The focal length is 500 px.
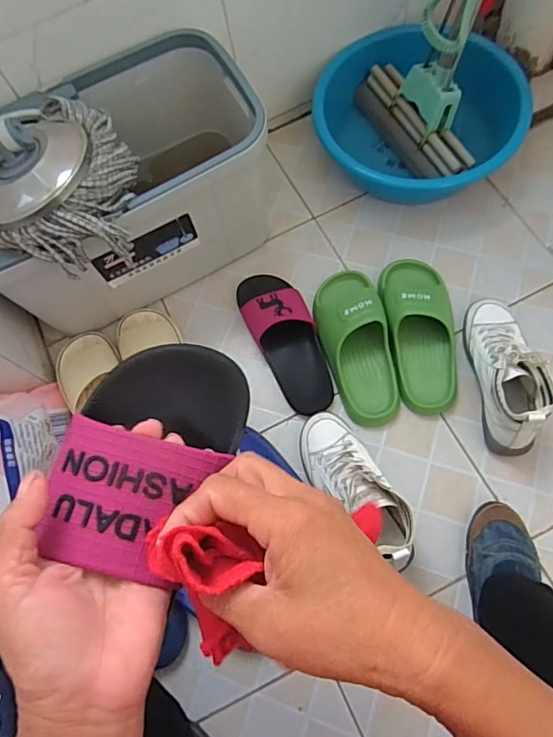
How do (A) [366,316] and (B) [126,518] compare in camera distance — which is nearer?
(B) [126,518]

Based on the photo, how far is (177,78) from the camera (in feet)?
2.50

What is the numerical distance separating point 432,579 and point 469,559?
6.1cm

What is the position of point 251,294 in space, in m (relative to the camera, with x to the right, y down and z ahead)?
(-0.041, -0.123, 0.826)

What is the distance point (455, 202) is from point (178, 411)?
29.97 inches

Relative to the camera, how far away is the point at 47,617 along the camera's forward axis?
223 mm

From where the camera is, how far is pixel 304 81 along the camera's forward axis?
92.5cm

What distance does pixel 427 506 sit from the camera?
69.5 centimetres

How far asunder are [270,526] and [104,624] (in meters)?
0.10

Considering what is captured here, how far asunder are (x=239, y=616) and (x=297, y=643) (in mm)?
28

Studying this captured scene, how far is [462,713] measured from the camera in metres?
0.19

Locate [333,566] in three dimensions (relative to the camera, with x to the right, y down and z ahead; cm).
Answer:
(2.4, 8.3, 20.9)

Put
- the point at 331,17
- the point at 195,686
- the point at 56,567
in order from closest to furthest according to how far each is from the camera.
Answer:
the point at 56,567 < the point at 195,686 < the point at 331,17

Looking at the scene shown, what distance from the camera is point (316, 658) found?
19.9 centimetres

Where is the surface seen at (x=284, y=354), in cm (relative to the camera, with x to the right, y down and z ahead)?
(1.2, -2.1, 77.3)

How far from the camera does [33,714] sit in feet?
0.72

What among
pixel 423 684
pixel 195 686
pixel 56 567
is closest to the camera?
pixel 423 684

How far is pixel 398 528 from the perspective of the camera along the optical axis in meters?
0.64

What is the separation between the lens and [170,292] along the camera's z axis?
855 millimetres

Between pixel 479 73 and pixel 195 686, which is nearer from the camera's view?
pixel 195 686

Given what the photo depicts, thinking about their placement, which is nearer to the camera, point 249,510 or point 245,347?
point 249,510

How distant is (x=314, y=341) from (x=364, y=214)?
280 millimetres

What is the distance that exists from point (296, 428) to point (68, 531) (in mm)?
511
